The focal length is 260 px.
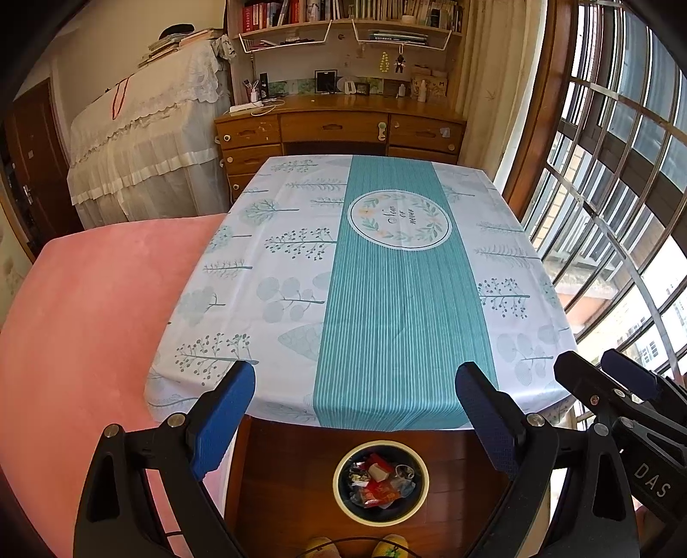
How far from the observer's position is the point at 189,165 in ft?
3.377

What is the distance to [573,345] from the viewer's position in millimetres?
316

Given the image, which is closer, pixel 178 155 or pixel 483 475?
pixel 483 475

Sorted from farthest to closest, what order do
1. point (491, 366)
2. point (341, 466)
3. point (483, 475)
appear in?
1. point (483, 475)
2. point (341, 466)
3. point (491, 366)

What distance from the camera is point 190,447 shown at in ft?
0.202

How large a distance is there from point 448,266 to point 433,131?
88.9 cm

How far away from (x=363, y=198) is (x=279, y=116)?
0.814 m

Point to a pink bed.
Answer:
(86, 322)

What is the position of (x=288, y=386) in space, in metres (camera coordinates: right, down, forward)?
(-0.076, 0.108, 0.288)

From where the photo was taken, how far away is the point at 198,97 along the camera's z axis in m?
0.876

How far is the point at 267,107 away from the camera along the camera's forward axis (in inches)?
39.11

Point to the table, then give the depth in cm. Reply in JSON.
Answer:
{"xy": [387, 301], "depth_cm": 36.8}

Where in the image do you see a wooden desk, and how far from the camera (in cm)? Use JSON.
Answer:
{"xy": [339, 129], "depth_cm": 100.9}

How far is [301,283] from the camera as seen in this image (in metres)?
0.387

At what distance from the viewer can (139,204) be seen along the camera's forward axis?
1151 millimetres

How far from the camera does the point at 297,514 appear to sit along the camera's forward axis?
2.036 feet

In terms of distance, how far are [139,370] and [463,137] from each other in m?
1.391

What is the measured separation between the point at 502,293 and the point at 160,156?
1.565m

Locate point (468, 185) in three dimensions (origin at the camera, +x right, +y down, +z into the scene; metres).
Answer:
(0.302, -0.283, 0.606)

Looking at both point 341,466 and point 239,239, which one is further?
point 341,466
